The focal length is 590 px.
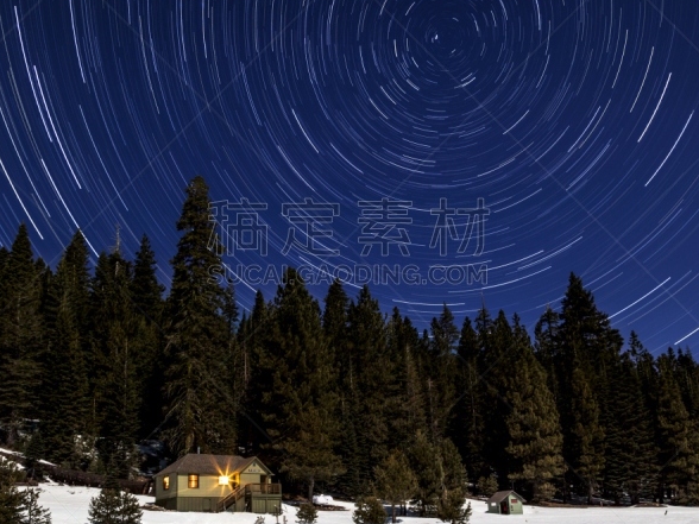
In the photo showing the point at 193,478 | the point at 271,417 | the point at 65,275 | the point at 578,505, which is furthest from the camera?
the point at 65,275

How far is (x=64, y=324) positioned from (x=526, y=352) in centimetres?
4481

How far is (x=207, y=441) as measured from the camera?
1633 inches

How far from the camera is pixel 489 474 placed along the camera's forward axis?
63525 millimetres

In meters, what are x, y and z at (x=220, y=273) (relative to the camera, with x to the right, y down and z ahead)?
(-9.69, 0.90, 44.13)

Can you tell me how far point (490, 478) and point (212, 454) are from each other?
30.3 meters

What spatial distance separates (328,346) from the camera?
59621 mm

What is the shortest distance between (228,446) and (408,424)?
60.9ft

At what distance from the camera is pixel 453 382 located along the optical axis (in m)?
73.0

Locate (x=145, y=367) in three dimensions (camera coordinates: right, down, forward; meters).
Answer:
(-19.96, 10.37, 57.73)

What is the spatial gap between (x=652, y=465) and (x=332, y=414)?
35.1m

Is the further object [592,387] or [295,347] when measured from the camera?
[592,387]

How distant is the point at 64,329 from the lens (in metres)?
52.3

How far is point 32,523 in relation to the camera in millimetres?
22259

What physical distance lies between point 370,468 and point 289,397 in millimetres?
13334

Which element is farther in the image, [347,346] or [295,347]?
[347,346]

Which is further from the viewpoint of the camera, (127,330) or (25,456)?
(127,330)

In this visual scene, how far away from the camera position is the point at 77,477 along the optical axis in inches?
1626

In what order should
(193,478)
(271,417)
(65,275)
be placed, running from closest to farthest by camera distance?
(193,478) < (271,417) < (65,275)

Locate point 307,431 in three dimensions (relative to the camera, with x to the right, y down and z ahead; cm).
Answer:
(-319, 1285, 4477)

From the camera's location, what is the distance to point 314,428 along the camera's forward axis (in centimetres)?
4492

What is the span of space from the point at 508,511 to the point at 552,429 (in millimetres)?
14587

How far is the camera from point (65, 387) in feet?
159
